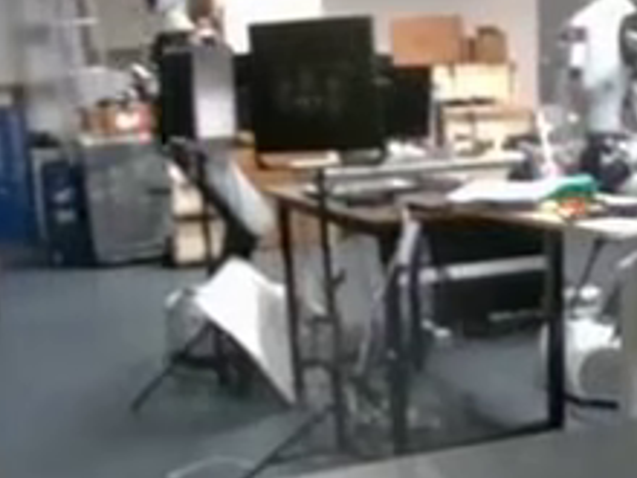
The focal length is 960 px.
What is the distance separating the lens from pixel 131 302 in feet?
17.483

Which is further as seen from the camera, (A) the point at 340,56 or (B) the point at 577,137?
(B) the point at 577,137

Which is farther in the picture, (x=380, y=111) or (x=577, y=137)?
(x=577, y=137)

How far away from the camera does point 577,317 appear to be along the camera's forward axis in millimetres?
3246

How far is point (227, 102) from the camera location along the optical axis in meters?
3.217

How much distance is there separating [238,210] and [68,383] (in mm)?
975

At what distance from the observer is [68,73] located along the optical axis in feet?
24.716

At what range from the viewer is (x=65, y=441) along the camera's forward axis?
127.70 inches

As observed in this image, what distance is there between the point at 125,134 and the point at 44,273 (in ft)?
3.464

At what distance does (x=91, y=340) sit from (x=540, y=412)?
2296 millimetres

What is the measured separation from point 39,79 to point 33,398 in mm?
4351

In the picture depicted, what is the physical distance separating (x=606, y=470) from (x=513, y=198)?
1462 mm

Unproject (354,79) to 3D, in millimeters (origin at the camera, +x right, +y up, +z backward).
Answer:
(95, 376, -2358)

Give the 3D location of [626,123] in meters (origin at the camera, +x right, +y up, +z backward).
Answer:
(0.993, 0.371, -3.021)

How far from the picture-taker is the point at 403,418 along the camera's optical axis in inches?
98.94

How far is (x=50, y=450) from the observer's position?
316.5 cm

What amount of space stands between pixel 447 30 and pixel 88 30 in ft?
8.742

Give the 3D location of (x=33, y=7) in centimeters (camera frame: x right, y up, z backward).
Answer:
(-205.4, 166.3, -752.3)

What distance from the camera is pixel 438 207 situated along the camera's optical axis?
2.280 metres

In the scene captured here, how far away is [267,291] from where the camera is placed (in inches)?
147.92
